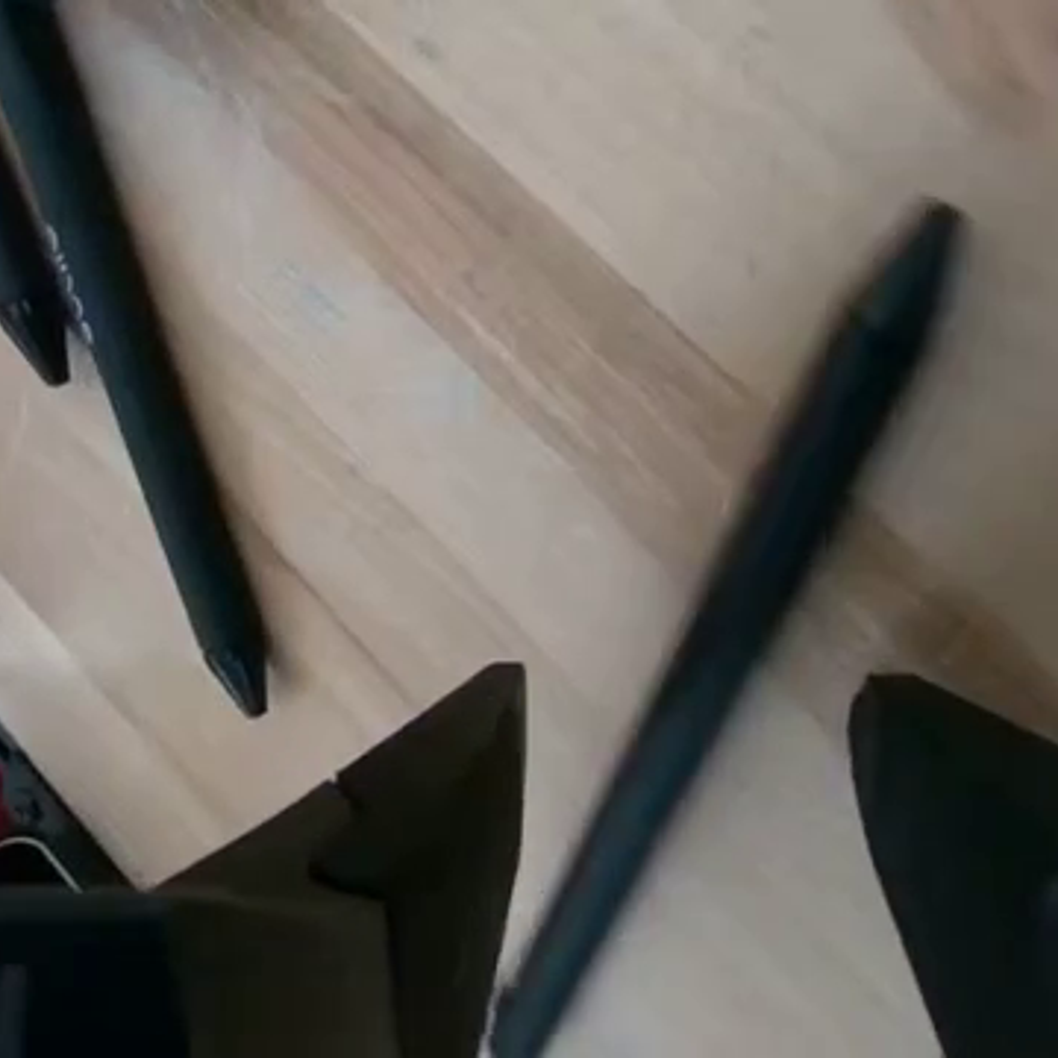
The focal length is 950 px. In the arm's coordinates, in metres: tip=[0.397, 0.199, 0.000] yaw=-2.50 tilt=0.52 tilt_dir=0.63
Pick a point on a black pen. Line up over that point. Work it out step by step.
Black pen: at (163, 439)
Spot straight below the gripper: (691, 694)
Gap right in the picture ≈ -0.078 m
Gap up in the picture ≈ 0.021 m
Picture right, in the arm's axes = (cos(yaw), sin(yaw)) = (cos(-2.50), sin(-2.50)) = (-0.801, -0.598)
Picture up, in the arm's axes = (-sin(yaw), cos(yaw)) = (0.598, -0.801)
Move = gap right × picture right + gap up × picture up = -0.078 × (-0.801, -0.598) + 0.021 × (0.598, -0.801) = (0.075, 0.030) m
Goal = tip + move = (0.397, 0.199) + (0.075, 0.030) = (0.472, 0.229) m
Length of the move = √(0.075² + 0.030²) = 0.081 m
Lined up before moving (within 0.02 m)? 0.081 ≥ 0.02, so no
